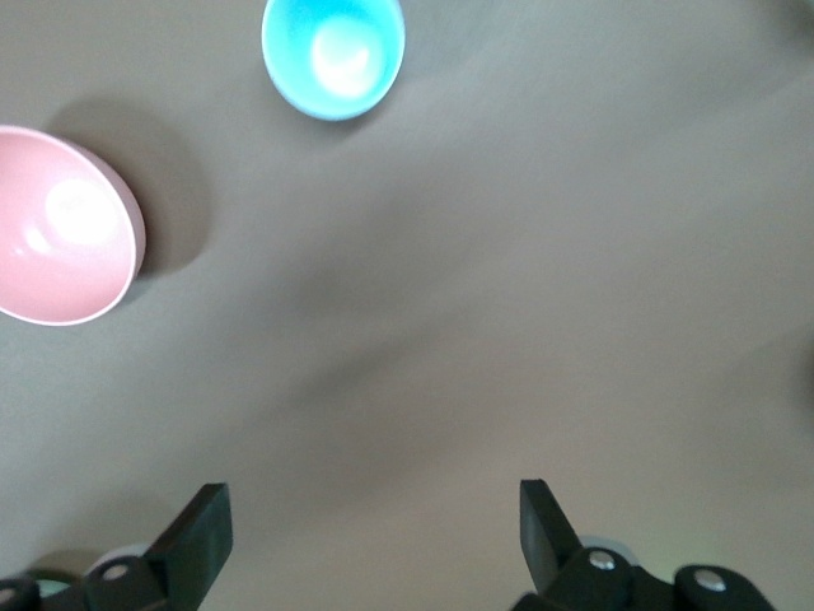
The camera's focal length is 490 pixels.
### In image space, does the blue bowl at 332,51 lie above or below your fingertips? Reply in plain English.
The blue bowl at 332,51 appears above the fingertips in the picture.

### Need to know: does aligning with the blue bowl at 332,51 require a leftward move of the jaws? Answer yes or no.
yes

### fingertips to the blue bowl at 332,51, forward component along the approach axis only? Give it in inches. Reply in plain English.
The remaining forward travel before the fingers are even with the blue bowl at 332,51 is 7.7 in.

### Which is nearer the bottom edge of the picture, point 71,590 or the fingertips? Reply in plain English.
Point 71,590 is closer to the bottom edge than the fingertips.

